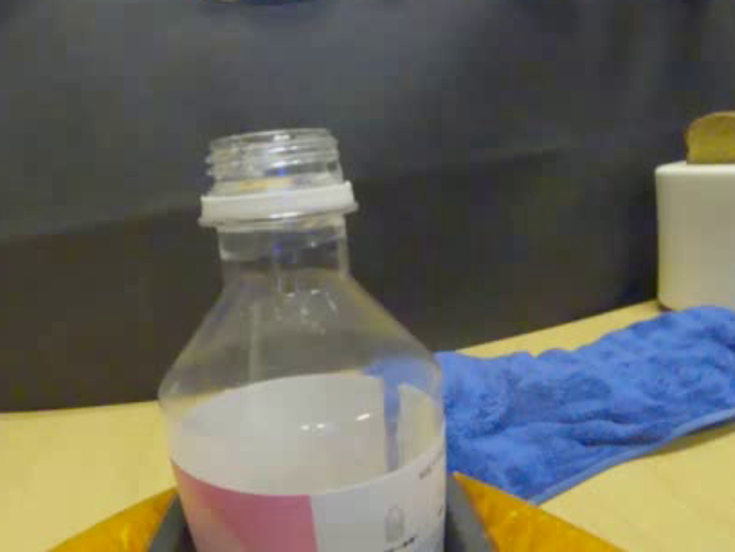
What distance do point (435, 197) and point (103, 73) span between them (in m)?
0.301

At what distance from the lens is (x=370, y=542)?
10.3 centimetres

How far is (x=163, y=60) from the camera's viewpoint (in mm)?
411

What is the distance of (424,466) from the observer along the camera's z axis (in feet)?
0.359

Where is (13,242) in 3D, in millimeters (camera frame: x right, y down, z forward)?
(-289, -26, 410)

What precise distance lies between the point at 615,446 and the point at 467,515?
222 mm

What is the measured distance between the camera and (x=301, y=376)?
101mm

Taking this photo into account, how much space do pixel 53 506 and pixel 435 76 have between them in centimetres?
46.4

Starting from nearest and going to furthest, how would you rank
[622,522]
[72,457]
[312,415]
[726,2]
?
[312,415], [622,522], [72,457], [726,2]

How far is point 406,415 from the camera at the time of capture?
106mm

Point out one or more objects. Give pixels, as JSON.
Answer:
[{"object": "clear water bottle", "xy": [299, 327]}]

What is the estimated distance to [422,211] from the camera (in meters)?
0.485

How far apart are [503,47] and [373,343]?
442mm

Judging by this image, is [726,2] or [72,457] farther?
[726,2]

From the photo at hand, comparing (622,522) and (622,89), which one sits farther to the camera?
(622,89)

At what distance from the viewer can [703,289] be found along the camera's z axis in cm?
47.4

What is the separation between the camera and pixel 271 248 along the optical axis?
10.6cm

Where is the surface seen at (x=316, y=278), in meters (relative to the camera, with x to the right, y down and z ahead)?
(-0.010, 0.001, 0.109)
